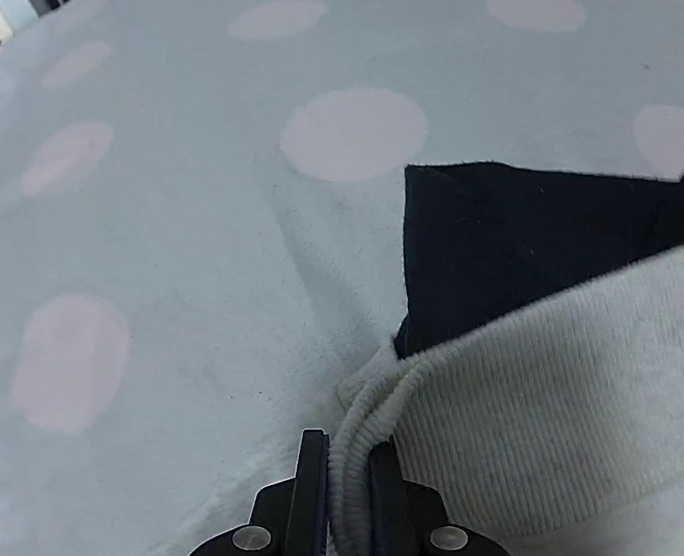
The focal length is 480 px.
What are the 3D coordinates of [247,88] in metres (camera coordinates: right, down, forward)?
(-0.072, -0.147, 0.347)

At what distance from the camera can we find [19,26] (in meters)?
1.129

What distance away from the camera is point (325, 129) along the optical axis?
302mm

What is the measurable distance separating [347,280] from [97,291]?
0.156 m

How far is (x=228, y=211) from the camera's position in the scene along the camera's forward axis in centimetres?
27.8

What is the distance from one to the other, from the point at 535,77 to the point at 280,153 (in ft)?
0.607

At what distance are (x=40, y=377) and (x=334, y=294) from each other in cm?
18.5

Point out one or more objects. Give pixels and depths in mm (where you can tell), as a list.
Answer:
- bed sheet (185, 119): 342 mm
- dark navy garment (544, 244)

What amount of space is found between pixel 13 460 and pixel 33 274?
0.442ft

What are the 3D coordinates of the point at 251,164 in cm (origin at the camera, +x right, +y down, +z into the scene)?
(-5.7, -7.3, 29.7)

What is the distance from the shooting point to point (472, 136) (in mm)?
276

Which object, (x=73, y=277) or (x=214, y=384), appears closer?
(x=214, y=384)

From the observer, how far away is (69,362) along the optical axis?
24.5cm

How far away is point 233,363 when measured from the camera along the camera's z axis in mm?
224

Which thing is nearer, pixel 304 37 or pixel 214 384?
pixel 214 384

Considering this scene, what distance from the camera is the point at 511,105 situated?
287mm

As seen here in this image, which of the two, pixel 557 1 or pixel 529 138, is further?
pixel 557 1

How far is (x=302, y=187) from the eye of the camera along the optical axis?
276 millimetres
